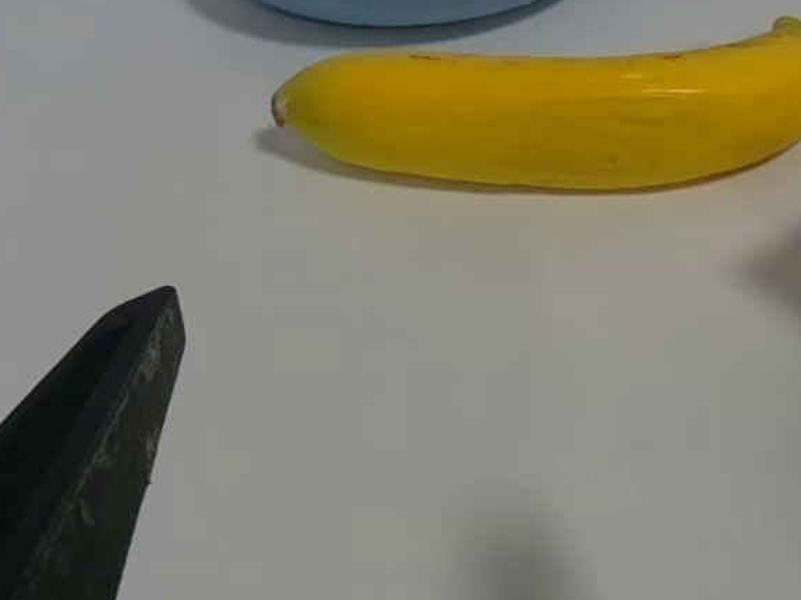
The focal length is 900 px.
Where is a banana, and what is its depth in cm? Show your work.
Location: (667, 116)
Opposite edges: (554, 58), (565, 187)
Size in the image = sqrt((565 - 554)^2 + (187 - 58)^2) = 129 px
Actual size ≈ 3.9 cm
Depth = focal length * actual size / size in the image = 900 * 3.9 / 129 = 27.2 cm
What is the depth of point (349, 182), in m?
0.301
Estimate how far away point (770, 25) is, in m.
0.364
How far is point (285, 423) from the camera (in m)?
0.231
